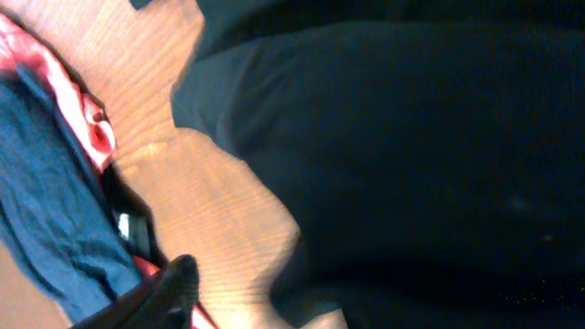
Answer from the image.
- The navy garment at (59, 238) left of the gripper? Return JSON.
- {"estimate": true}
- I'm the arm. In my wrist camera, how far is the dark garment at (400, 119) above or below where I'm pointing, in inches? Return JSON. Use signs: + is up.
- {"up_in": 0.8}
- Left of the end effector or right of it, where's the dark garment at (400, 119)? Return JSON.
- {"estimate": "right"}
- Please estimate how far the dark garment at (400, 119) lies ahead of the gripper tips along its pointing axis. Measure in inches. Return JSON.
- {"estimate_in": 3.8}
